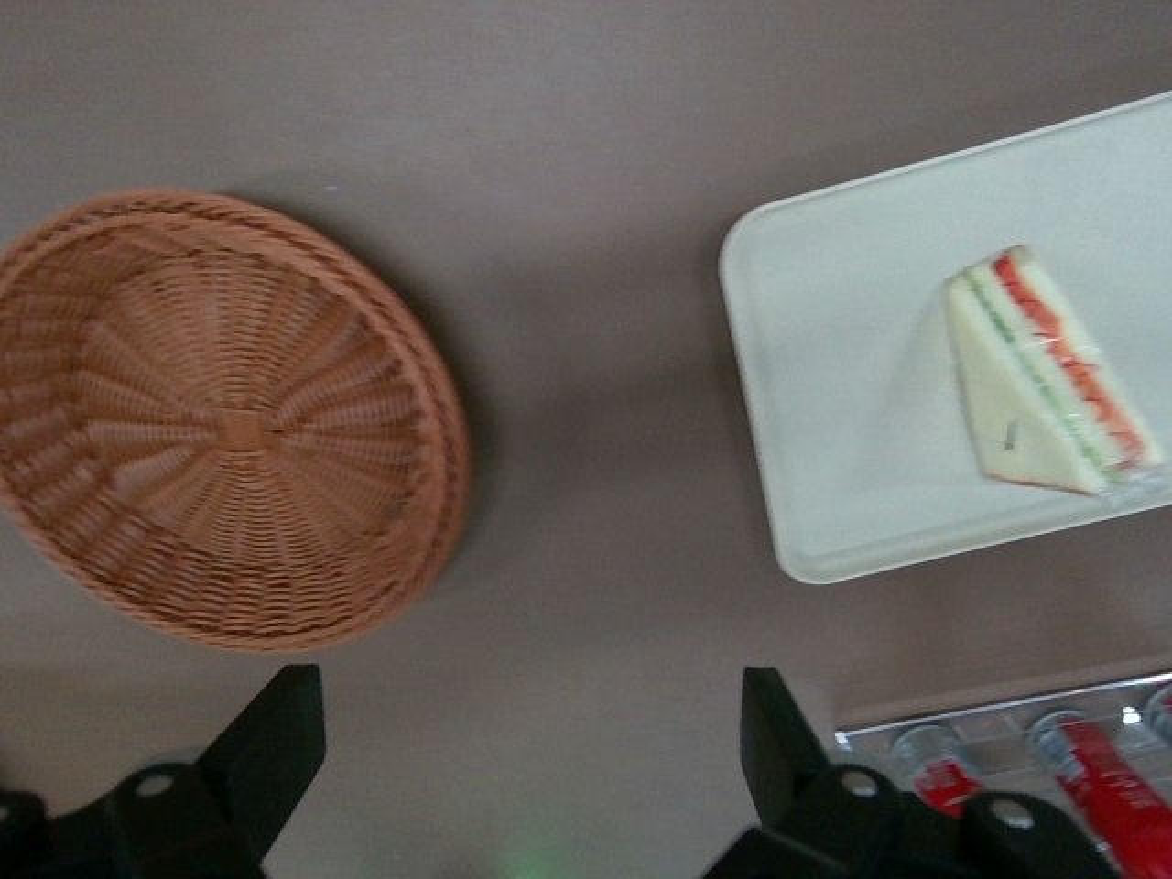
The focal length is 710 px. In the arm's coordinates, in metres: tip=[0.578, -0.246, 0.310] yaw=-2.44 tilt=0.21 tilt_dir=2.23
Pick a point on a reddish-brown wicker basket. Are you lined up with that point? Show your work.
Reddish-brown wicker basket: pixel (233, 438)
Going straight down, the gripper lands at: (571, 355)
Error right in the image ≈ -0.223 m
Error up in the image ≈ -0.052 m
Image right, in the arm's axes = (cos(yaw), sin(yaw)) = (cos(-2.44), sin(-2.44)) = (-0.764, -0.645)
Image up, in the arm's axes = (-sin(yaw), cos(yaw)) = (0.645, -0.764)
Move = error right · image right + error up · image up = -0.223 · (-0.764, -0.645) + (-0.052) · (0.645, -0.764) = (0.137, 0.184) m
New position = tip + move = (0.578, -0.246) + (0.137, 0.184) = (0.715, -0.062) m
Length of the move = √(0.137² + 0.184²) = 0.229 m
Lined up (within 0.02 m)? 0.229 ≥ 0.02, so no
